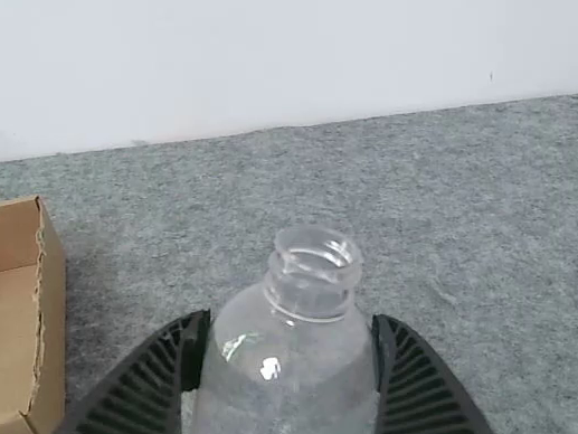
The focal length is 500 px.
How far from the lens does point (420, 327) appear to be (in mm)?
333

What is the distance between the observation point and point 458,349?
0.319 metres

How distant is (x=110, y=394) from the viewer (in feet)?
0.301

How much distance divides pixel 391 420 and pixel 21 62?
464 millimetres

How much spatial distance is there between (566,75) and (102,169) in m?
0.499

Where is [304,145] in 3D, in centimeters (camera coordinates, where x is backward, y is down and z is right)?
(-49.7, -7.0, 1.5)

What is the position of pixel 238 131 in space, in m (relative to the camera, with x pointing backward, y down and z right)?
(-0.522, -0.088, -0.052)

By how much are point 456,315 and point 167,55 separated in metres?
0.330

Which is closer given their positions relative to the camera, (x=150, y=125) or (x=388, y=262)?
(x=388, y=262)

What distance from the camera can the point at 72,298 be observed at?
13.76 inches

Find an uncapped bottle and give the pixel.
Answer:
[304,273]

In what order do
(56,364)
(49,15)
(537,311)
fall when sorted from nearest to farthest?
(56,364)
(537,311)
(49,15)

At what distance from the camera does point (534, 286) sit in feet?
1.177

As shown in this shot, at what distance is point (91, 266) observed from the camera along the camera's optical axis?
0.372 meters

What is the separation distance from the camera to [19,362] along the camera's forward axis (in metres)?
0.315

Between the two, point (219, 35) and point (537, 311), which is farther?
point (219, 35)

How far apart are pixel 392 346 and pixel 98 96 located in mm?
434

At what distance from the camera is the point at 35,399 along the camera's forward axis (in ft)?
0.755
